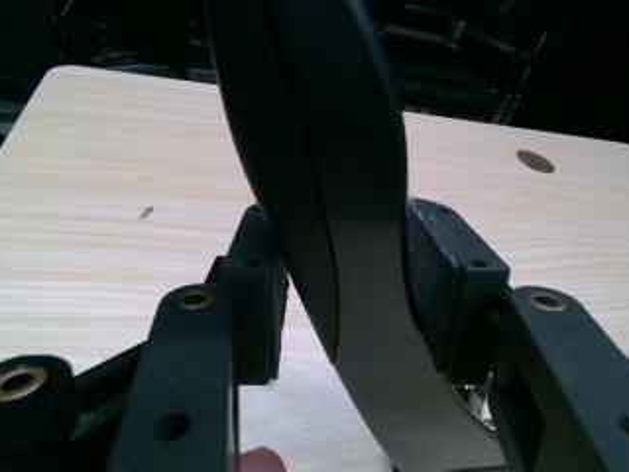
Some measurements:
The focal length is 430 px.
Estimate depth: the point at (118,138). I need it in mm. 362 mm
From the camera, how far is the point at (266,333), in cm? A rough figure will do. 8 cm
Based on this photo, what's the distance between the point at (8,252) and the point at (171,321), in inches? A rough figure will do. 10 in
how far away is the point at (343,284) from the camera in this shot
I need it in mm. 80 mm
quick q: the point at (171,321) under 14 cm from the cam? yep
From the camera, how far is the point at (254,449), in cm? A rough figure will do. 20 cm
